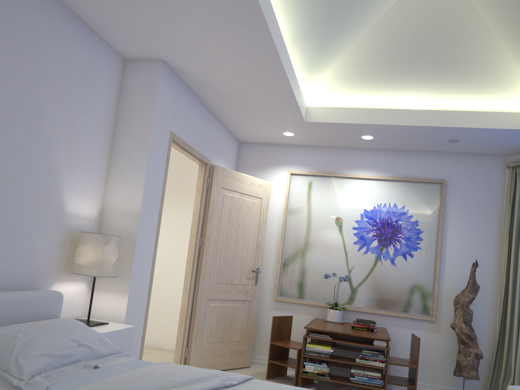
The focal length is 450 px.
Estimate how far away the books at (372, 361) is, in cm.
392.9
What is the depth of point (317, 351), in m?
4.015
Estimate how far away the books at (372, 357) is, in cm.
392.3
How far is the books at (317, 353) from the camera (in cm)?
401.7
